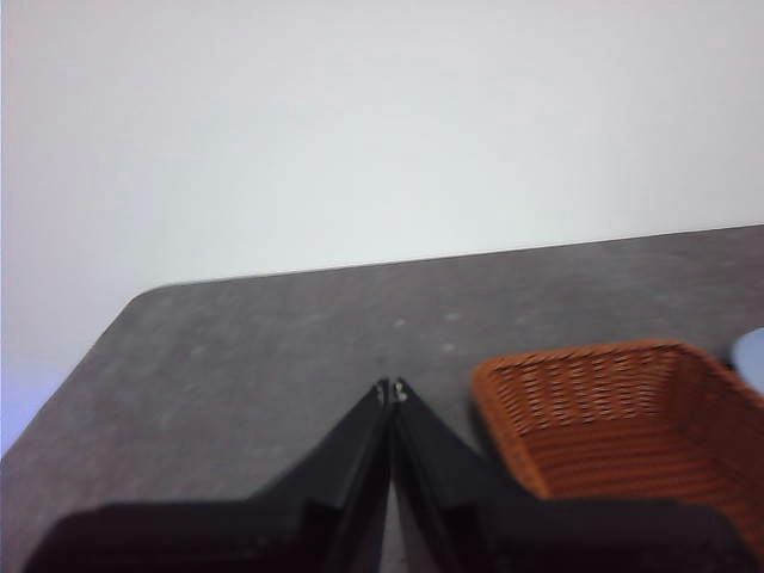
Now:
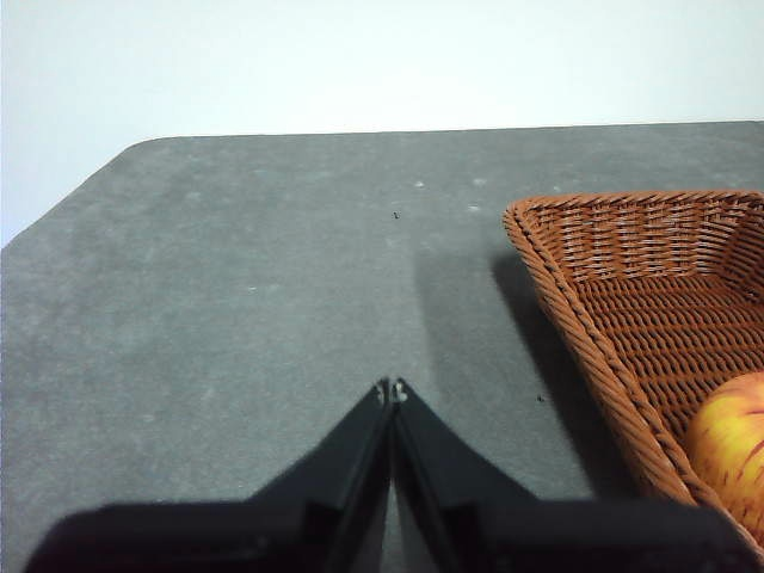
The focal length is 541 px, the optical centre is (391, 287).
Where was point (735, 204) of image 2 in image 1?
[668, 352]
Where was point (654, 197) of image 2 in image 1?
[598, 351]
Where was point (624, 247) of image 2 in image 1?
[579, 395]
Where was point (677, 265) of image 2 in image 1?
[625, 407]
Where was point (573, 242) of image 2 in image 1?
[535, 394]
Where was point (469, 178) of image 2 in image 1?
[443, 313]
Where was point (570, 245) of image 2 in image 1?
[532, 397]
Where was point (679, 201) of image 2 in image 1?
[619, 352]
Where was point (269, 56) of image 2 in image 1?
[259, 211]
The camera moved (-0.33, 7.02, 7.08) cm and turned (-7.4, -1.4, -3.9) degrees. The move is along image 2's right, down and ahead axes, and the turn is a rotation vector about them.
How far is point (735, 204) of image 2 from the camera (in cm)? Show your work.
Same point in image 1: (668, 352)
Lens distortion: small
Corrected for the turn = (668, 352) rotated by (7.4, 1.4, 3.9) degrees = (679, 301)
Disparity in y = 301 - 204 = 97 px
Pixels from centre = 301 - 287 = 14 px
Depth = (focal length * move down - pixels from centre * move ahead) / disparity = (541 * 7.02 - 14 * 7.08) / 97 = (3797.82 - 99.12) / 97 = 3698.7 / 97 = 38.1 cm
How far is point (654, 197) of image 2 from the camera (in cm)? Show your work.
Same point in image 1: (598, 351)
Lens distortion: small
Corrected for the turn = (598, 351) rotated by (7.4, 1.4, 3.9) degrees = (609, 296)
Disparity in y = 296 - 197 = 99 px
Pixels from centre = 296 - 287 = 9 px
Depth = (focal length * move down - pixels from centre * move ahead) / disparity = (541 * 7.02 - 9 * 7.08) / 99 = (3797.82 - 63.72) / 99 = 3734.1 / 99 = 37.7 cm
